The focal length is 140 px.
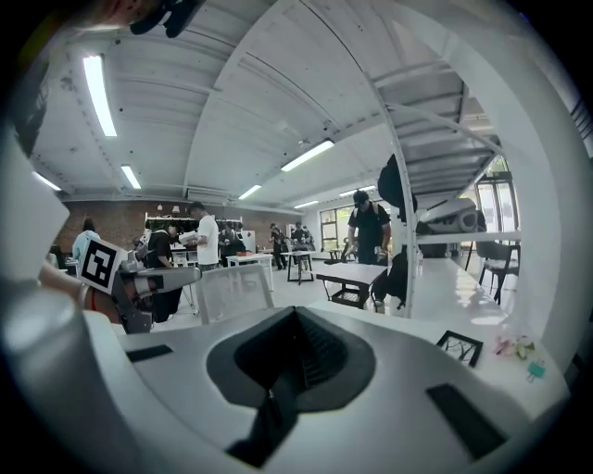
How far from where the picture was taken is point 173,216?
340.2 centimetres

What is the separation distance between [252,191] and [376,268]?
3.565m

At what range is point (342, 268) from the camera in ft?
5.640

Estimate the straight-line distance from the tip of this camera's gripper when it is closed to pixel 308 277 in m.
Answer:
3.838

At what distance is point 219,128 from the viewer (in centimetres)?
176.2

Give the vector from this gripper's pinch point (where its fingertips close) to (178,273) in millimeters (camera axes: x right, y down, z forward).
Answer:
(-185, 3, 72)

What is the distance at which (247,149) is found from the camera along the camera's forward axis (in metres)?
2.478

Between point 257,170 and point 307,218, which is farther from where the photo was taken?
point 307,218

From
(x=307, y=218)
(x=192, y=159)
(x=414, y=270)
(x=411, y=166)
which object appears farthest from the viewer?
(x=307, y=218)

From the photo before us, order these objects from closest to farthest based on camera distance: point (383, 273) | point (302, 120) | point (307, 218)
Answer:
point (383, 273) < point (302, 120) < point (307, 218)

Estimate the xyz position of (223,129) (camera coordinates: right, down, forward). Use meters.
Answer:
(-1.255, -1.825, 1.808)

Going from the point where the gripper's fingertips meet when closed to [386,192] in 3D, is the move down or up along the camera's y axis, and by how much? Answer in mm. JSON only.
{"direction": "up", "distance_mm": 264}

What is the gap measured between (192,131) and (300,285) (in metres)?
3.765

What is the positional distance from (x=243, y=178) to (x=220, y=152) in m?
1.288

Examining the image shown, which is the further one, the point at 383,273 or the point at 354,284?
the point at 383,273

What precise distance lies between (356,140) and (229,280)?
10.202 ft

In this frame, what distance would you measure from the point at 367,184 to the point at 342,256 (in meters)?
2.502

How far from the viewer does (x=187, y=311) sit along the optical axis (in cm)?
176.5

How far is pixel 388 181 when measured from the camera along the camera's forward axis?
54.3cm

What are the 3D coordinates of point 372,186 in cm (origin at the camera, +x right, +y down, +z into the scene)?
(229.7, -161.8, 390.8)

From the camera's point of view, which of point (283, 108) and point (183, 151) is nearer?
point (283, 108)

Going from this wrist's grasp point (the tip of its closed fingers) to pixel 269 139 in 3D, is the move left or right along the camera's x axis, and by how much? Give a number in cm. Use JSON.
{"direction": "left", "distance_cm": 55.3}

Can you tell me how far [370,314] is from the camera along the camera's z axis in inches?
18.25

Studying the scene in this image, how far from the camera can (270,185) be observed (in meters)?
4.350

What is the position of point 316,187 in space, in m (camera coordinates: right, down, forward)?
(0.616, -1.814, 4.771)

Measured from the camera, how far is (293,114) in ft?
5.642

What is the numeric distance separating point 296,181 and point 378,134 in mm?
2719
